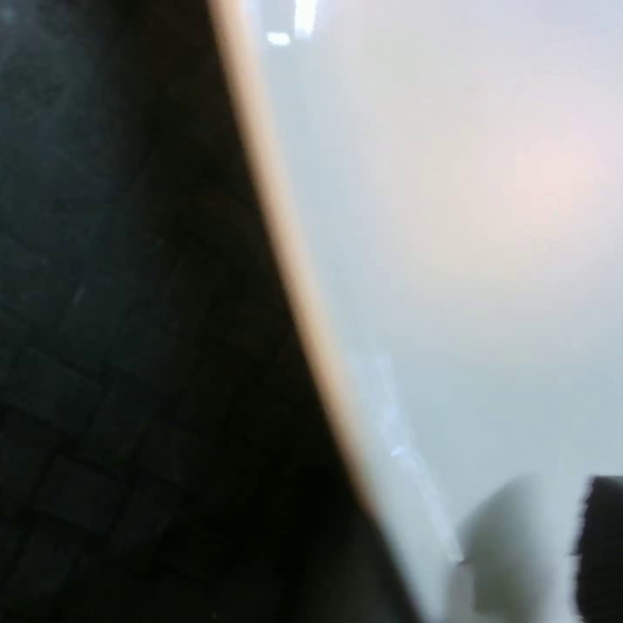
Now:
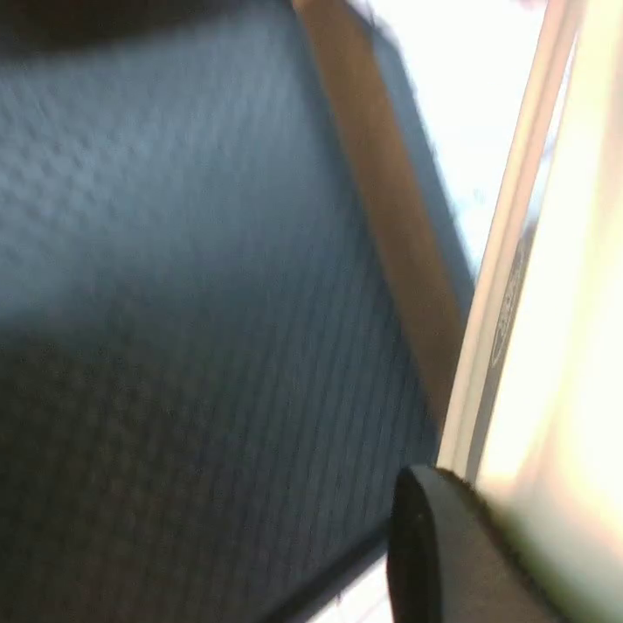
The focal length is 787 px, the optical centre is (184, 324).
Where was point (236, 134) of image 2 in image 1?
out of view
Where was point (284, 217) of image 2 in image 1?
out of view
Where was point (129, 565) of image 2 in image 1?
out of view
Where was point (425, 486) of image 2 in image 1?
on the gripper
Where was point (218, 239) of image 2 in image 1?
out of view
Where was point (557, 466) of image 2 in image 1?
moved
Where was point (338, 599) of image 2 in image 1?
out of view
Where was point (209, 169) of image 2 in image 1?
out of view
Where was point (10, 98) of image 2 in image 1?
out of view
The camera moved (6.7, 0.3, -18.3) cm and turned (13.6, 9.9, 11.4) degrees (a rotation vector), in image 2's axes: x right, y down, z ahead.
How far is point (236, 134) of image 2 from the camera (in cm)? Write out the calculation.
Same point in image 1: out of view, so can't triangulate
Depth by eye ≈ 38.6 cm
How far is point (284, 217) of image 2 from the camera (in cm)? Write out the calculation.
Same point in image 1: out of view, so can't triangulate
Depth by eye ≈ 39.9 cm
